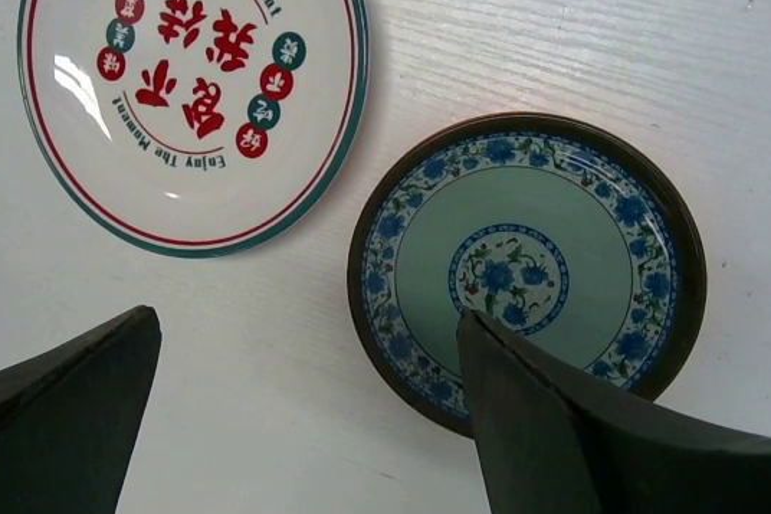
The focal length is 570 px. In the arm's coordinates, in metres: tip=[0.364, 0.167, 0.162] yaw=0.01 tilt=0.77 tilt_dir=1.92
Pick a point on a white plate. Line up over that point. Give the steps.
White plate: at (194, 36)
Spot straight below the gripper: (402, 249)
Gap right in the picture ≈ -0.116 m
Gap up in the picture ≈ 0.106 m
Picture right, in the arm's axes = (cos(yaw), sin(yaw)) = (cos(0.01), sin(0.01)) = (1.000, 0.010)
Picture up, in the arm's axes = (-sin(yaw), cos(yaw)) = (-0.010, 1.000)
Move = gap right · picture right + gap up · picture up = -0.116 · (1.000, 0.010) + 0.106 · (-0.010, 1.000) = (-0.117, 0.105) m
Target = tip + move = (0.364, 0.167) + (-0.117, 0.105) = (0.247, 0.272) m
Distance to move = √((-0.117)² + 0.105²) = 0.157 m
Lined up before the move (within 0.02 m)? 0.157 ≥ 0.02, so no
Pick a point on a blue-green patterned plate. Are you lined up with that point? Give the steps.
Blue-green patterned plate: at (534, 221)
Spot straight below the gripper: (402, 249)
Gap right in the picture ≈ 0.059 m
Gap up in the picture ≈ 0.015 m
Picture right, in the arm's axes = (cos(yaw), sin(yaw)) = (cos(0.01), sin(0.01)) = (1.000, 0.010)
Picture up, in the arm's axes = (-sin(yaw), cos(yaw)) = (-0.010, 1.000)
Move = gap right · picture right + gap up · picture up = 0.059 · (1.000, 0.010) + 0.015 · (-0.010, 1.000) = (0.059, 0.016) m
Target = tip + move = (0.364, 0.167) + (0.059, 0.016) = (0.423, 0.183) m
Distance to move = √(0.059² + 0.016²) = 0.061 m
Lined up (within 0.02 m)? 0.061 ≥ 0.02, so no
